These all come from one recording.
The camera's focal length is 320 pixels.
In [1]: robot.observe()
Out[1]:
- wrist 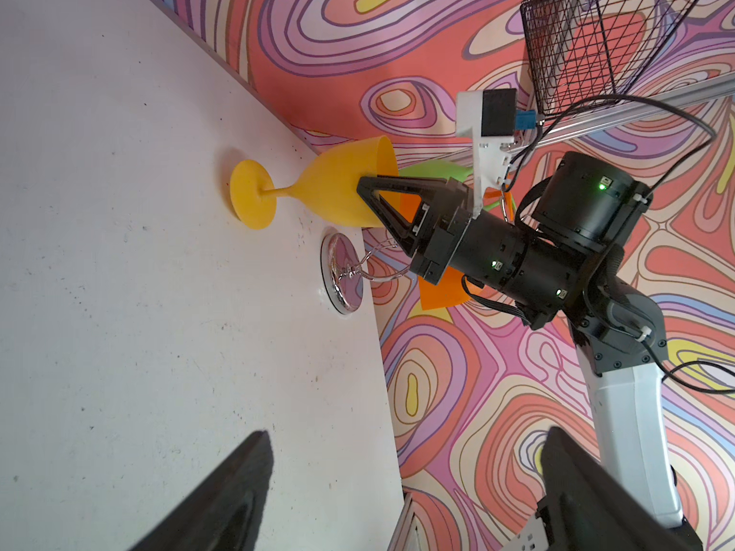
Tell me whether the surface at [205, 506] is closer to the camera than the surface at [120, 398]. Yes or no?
yes
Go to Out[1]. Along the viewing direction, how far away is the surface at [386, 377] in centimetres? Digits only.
84
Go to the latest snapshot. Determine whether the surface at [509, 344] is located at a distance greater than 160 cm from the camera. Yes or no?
no
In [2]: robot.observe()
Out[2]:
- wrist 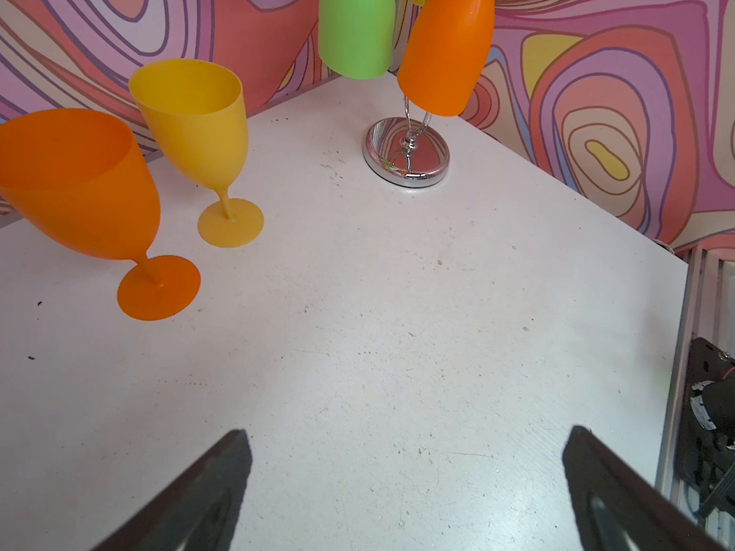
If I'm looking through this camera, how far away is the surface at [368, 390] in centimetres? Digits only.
34
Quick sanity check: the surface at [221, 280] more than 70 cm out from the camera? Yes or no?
no
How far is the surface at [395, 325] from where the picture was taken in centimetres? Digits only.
38
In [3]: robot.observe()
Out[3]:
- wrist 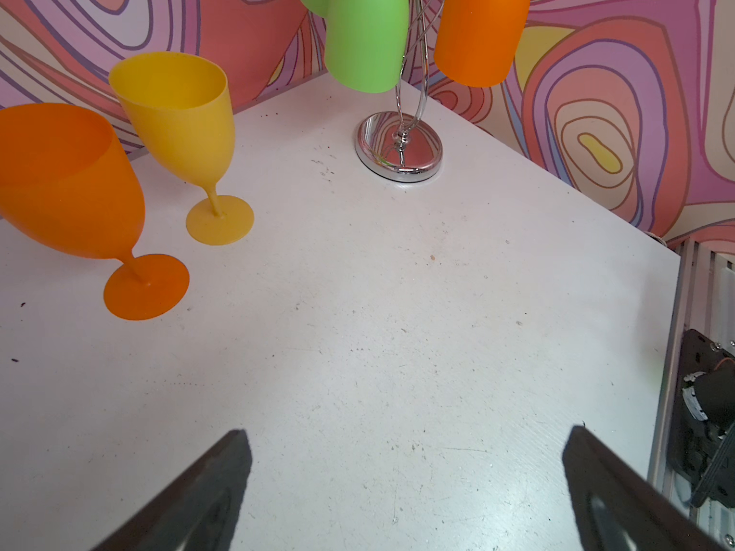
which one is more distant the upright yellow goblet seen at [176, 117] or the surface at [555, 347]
surface at [555, 347]
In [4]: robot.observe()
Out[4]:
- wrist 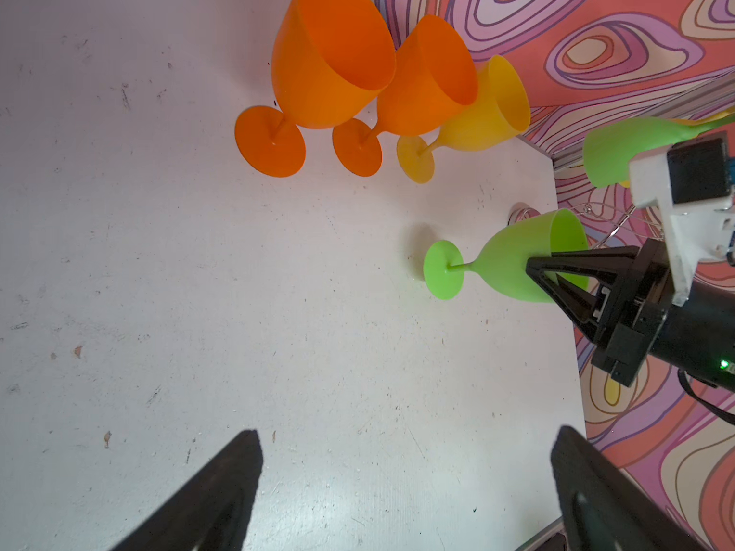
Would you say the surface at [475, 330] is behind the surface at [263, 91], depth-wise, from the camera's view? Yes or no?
yes
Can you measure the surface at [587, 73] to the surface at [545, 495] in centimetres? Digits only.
72
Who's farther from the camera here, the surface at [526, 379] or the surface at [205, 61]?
surface at [526, 379]
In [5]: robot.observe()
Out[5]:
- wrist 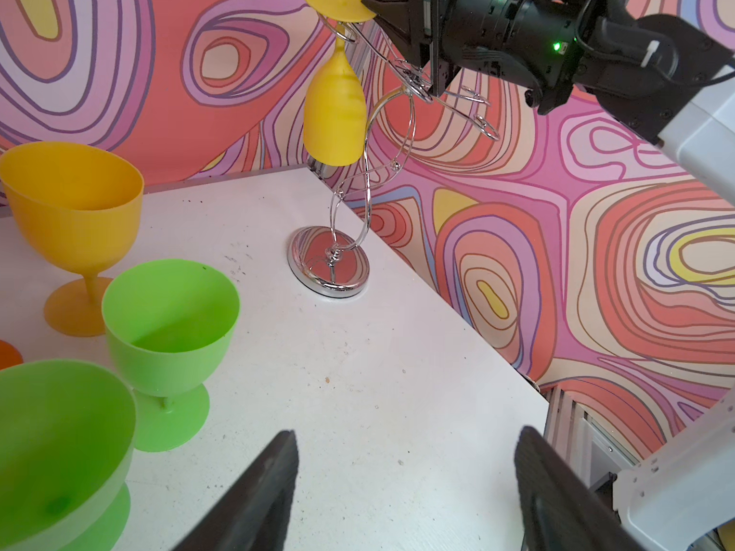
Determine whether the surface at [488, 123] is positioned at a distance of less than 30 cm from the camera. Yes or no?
no
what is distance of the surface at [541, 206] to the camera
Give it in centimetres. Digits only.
55
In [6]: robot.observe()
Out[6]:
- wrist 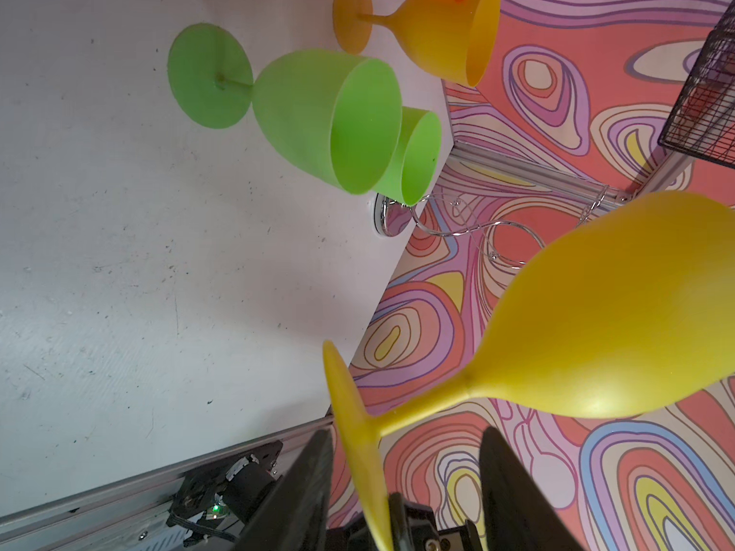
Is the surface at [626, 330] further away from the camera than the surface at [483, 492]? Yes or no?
yes
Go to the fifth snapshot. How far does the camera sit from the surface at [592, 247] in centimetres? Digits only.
52
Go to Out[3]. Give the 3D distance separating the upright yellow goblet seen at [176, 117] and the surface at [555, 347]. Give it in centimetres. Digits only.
45
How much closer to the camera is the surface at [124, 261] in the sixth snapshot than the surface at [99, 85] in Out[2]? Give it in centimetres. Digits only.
12
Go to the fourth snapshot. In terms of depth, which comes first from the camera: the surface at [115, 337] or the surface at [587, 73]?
surface at [115, 337]
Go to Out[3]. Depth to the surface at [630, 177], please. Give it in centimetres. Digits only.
53
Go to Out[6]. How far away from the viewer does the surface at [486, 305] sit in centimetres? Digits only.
75
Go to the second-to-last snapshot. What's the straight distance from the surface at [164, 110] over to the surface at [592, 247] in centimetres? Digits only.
71
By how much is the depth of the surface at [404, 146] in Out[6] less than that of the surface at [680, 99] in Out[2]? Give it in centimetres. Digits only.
15
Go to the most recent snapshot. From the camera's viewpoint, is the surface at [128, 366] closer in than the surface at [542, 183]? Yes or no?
yes
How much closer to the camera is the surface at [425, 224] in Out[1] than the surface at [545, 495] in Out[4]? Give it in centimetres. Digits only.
26
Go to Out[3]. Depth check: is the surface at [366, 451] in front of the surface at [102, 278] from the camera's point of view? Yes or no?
yes
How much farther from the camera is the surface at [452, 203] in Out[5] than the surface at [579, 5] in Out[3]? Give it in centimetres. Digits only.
20
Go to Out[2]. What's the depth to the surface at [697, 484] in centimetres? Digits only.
31
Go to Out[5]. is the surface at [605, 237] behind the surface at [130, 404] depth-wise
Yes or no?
yes
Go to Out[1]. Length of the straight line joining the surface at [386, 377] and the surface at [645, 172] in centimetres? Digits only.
77
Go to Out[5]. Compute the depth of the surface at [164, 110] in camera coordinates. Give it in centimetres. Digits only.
51
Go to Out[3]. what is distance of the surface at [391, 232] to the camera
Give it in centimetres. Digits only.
45
